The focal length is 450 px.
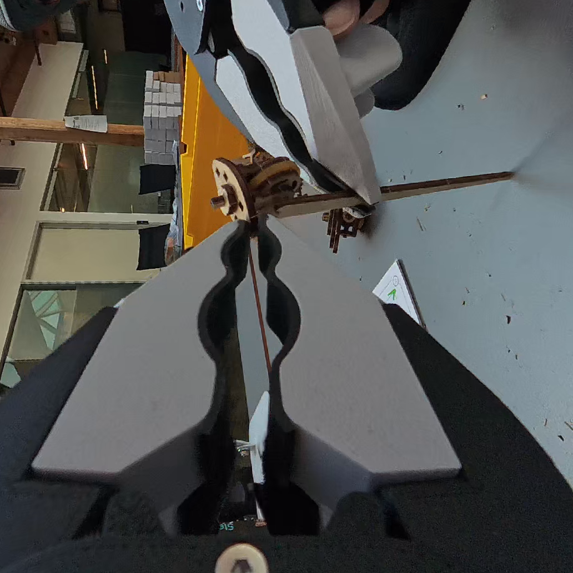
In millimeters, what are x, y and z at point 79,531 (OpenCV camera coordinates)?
(-27, 31, 58)

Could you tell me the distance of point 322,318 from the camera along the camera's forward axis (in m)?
0.09

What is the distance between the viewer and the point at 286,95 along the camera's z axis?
16.3 cm

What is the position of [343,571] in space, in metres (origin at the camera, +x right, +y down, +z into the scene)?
(0.006, 0.032, 0.053)

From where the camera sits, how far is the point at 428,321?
252 millimetres

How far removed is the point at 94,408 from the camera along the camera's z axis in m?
0.07

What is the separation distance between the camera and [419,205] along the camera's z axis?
257 millimetres

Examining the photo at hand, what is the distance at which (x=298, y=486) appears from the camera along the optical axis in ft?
0.25

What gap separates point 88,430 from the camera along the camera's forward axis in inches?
2.75

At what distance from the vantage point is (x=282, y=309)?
0.10 metres

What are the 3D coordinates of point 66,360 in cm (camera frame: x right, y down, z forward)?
(-4.1, 1.3, 8.1)

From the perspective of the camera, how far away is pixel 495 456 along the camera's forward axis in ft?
0.23
